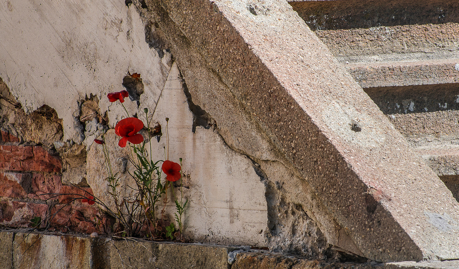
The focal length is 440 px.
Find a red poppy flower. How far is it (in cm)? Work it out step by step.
Pixel: (129, 131)
Endpoints: (121, 147), (135, 117)
Size in pixels = √((135 − 121)² + (147 − 117)²) = 33 px
Physical size ≈ 7.6 cm
Depth = focal length × physical size ÷ size in pixels = 440 × 7.6 ÷ 33 = 101.3 cm
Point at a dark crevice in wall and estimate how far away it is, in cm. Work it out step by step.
Pixel: (198, 113)
Endpoints: (182, 84), (207, 128)
Size in pixels = √((207 − 182)² + (128 − 84)²) = 51 px
Physical size ≈ 11.9 cm
Depth = focal length × physical size ÷ size in pixels = 440 × 11.9 ÷ 51 = 102.7 cm
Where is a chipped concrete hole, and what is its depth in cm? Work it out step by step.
Pixel: (156, 39)
Endpoints: (147, 23), (164, 54)
Size in pixels = √((164 − 147)² + (54 − 23)²) = 35 px
Physical size ≈ 8.5 cm
Depth = focal length × physical size ÷ size in pixels = 440 × 8.5 ÷ 35 = 106.9 cm
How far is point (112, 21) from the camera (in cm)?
108.4
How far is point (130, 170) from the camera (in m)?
1.107
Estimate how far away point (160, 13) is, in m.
1.033
